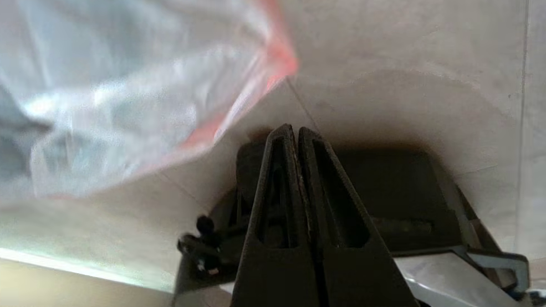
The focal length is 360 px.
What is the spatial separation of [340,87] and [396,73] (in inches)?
3.14

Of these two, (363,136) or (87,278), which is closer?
(363,136)

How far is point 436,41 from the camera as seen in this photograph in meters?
0.460

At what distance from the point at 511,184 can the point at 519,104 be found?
9.21 inches

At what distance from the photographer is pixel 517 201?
757mm

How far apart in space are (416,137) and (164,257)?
699mm

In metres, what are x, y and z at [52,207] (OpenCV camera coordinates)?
(-0.476, 0.116, 0.756)

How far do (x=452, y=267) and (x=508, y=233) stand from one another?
1.831ft

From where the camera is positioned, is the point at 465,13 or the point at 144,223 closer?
the point at 465,13

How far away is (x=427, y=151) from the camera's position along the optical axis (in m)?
0.628

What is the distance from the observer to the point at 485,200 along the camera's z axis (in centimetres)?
75.5

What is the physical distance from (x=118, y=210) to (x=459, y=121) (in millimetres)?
682

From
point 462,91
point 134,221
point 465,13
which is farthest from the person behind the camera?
point 134,221

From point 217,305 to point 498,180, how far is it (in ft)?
1.890

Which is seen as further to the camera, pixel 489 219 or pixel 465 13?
pixel 489 219

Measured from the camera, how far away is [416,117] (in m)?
0.564

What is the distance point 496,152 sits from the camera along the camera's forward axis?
631mm

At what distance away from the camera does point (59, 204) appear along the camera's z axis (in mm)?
753

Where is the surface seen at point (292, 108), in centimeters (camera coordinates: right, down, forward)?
(2.9, -6.9, 54.9)

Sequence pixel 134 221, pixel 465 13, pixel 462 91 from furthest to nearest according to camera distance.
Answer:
pixel 134 221 → pixel 462 91 → pixel 465 13

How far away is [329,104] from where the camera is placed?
1.784ft

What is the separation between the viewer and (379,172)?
20.97 inches

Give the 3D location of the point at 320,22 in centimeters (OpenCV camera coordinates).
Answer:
(5.7, -16.1, 43.8)
